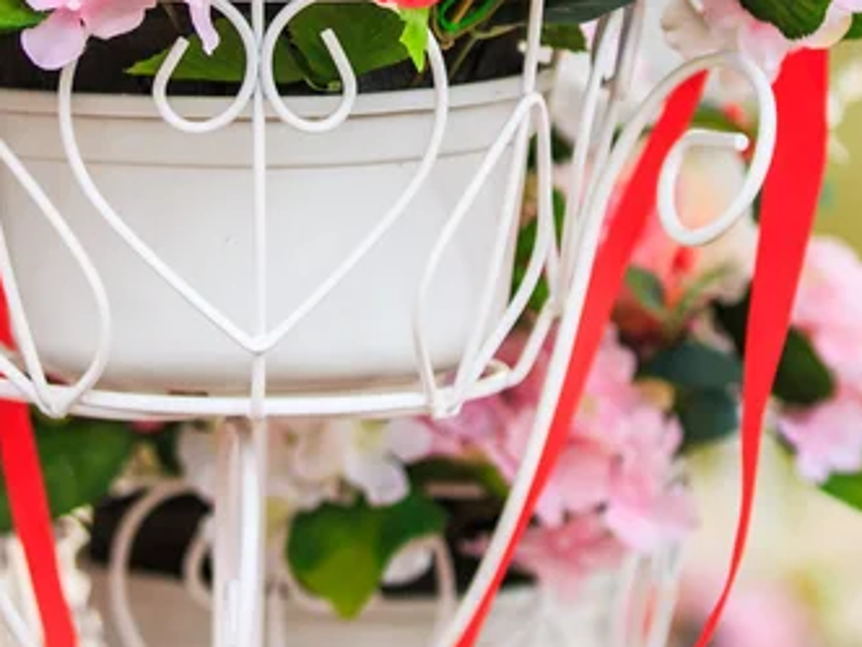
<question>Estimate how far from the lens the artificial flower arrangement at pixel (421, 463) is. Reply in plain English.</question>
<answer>Measured from the camera, the artificial flower arrangement at pixel (421, 463) is 1488 millimetres away.</answer>
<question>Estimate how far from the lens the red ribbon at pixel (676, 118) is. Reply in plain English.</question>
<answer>Measured from the camera, the red ribbon at pixel (676, 118) is 1357 millimetres away.</answer>
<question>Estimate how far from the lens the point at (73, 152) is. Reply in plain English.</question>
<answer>Measured from the camera, the point at (73, 152) is 1191 millimetres away.</answer>
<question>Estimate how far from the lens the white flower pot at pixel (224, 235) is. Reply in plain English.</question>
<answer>Measured from the camera, the white flower pot at pixel (224, 235) is 1206 millimetres away.</answer>
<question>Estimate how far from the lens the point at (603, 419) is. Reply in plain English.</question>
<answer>Measured from the camera, the point at (603, 419) is 1465 millimetres away.</answer>
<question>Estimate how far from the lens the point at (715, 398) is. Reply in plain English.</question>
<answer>Measured from the camera, the point at (715, 398) is 1508 millimetres away.</answer>
